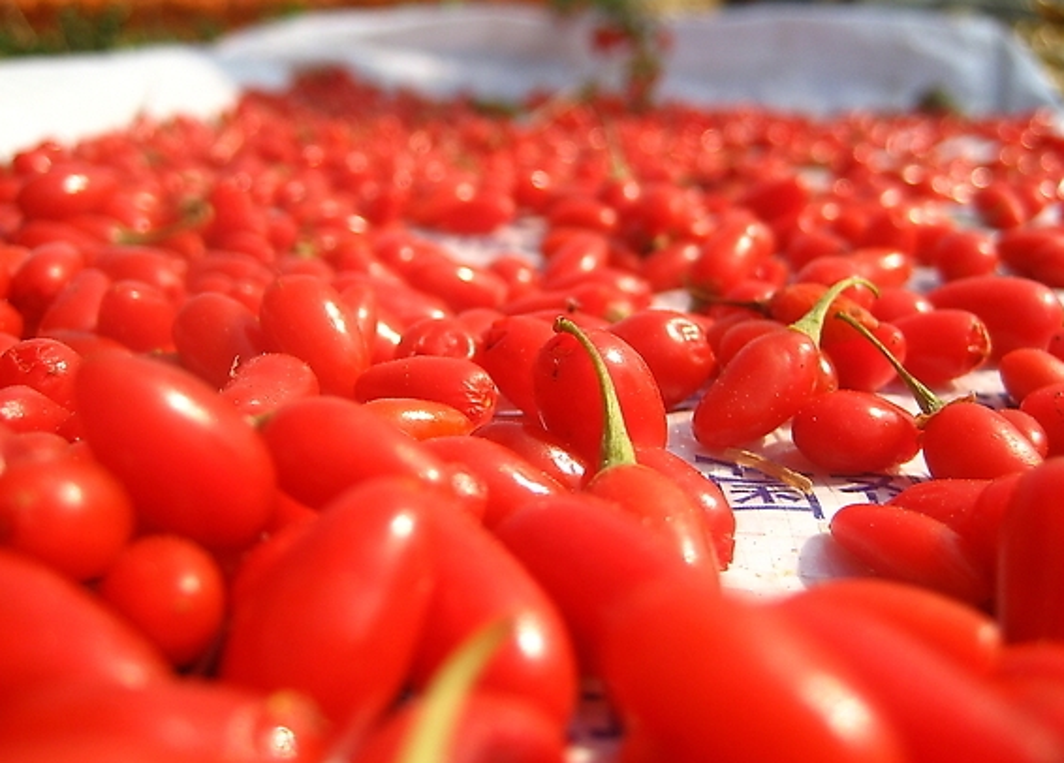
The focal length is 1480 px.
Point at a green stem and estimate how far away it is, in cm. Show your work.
Position in the image: (610, 404)
Edge pixels: (566, 318), (625, 463)
Size in the image = √((625 - 566)² + (463 - 318)²) = 157 px
Physical size ≈ 1.4 cm
Distance = focal length × physical size / size in the image = 1480 × 1.4 / 157 = 13.2 cm
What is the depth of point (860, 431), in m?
0.151
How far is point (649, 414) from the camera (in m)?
0.144
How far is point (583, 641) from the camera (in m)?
0.110
